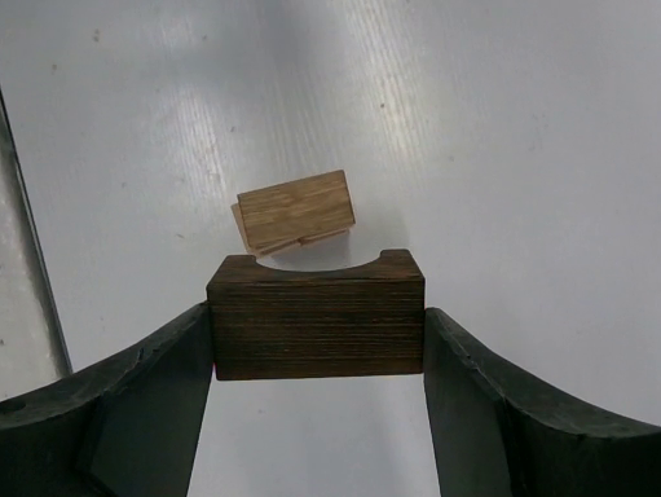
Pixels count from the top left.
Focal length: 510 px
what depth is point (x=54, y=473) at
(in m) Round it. 0.07 m
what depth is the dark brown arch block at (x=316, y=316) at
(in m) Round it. 0.14 m
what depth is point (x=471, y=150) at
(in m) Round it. 0.37 m
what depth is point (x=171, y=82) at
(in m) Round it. 0.38 m
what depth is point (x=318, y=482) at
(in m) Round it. 0.38 m
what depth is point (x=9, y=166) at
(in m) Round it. 0.39 m
